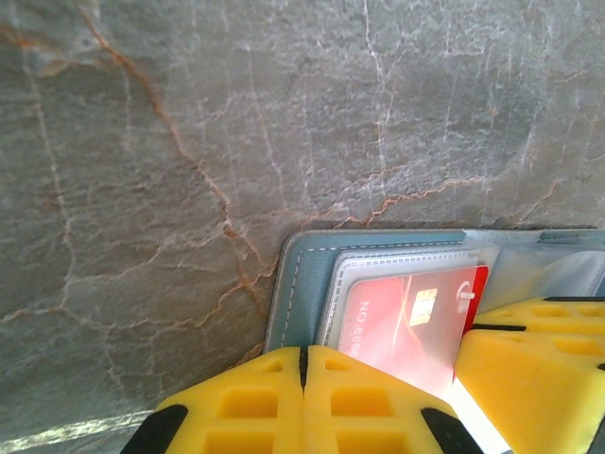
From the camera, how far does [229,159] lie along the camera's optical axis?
68 millimetres

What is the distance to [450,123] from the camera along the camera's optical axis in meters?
0.09

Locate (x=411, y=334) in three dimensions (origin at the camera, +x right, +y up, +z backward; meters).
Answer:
(0.032, -0.030, -0.105)

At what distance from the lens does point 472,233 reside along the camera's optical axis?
112 mm

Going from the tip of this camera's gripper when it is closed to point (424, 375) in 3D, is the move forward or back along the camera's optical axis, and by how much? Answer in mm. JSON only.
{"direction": "forward", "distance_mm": 19}

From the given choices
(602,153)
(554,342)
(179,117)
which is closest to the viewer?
(179,117)

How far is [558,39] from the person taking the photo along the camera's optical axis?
0.10 meters

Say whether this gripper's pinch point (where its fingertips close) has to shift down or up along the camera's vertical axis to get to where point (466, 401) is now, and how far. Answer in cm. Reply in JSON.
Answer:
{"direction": "down", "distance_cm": 2.7}

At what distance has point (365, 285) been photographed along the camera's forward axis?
91 millimetres

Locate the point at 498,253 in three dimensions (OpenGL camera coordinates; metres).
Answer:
(0.065, -0.008, -0.120)

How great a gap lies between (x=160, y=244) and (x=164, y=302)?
0.01 metres

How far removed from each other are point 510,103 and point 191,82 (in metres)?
0.09

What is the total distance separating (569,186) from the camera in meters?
0.13

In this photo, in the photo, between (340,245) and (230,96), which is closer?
(230,96)

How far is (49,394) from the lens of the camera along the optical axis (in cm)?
6.8

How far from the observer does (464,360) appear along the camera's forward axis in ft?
0.38

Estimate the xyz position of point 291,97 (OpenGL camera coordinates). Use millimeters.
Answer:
(-1, 24, -70)

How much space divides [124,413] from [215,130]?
62mm

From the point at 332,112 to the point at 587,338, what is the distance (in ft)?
0.31

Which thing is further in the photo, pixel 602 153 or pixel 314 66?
pixel 602 153

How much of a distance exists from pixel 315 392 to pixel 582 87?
0.12m

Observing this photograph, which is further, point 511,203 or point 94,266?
point 511,203

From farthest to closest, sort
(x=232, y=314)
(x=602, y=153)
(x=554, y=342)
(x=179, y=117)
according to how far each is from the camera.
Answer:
(x=602, y=153) → (x=554, y=342) → (x=232, y=314) → (x=179, y=117)

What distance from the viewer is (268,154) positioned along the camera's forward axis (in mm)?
72

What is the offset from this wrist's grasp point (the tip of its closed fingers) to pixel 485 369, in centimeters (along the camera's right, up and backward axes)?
(5.3, -0.7, -1.4)

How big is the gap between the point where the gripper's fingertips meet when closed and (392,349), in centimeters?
2.7

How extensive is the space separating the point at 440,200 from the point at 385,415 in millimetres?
58
